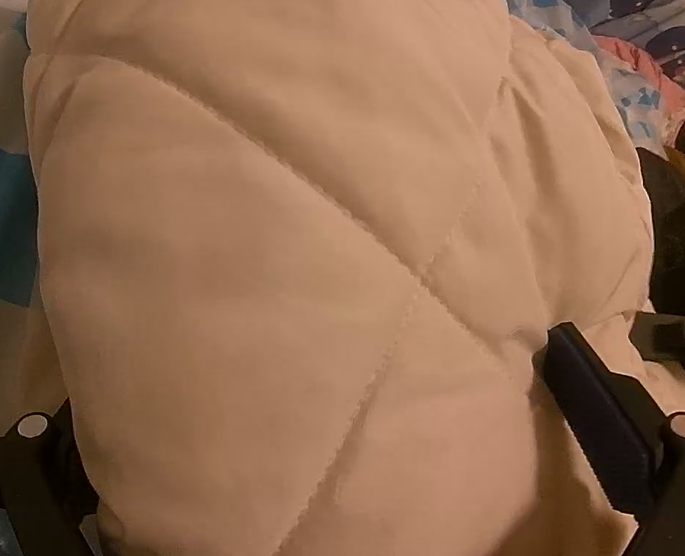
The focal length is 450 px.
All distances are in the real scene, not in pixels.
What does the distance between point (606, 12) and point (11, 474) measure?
1.435 metres

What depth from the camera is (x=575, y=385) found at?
0.322ft

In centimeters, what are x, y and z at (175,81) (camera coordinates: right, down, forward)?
(-2.9, -3.3, 6.9)

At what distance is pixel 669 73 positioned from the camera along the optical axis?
1.183m

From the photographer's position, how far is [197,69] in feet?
0.224

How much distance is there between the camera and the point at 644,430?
2.80 inches

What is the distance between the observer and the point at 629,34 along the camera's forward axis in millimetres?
1070

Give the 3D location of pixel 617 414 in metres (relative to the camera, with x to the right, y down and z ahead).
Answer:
(0.056, 0.031, 0.079)

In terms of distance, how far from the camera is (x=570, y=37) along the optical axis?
728mm

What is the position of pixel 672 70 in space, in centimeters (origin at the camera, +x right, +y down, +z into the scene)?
(118.6, -68.2, 117.0)

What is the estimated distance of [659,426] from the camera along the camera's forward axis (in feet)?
0.233

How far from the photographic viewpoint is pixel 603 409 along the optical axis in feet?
0.280

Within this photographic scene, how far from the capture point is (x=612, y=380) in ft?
0.289
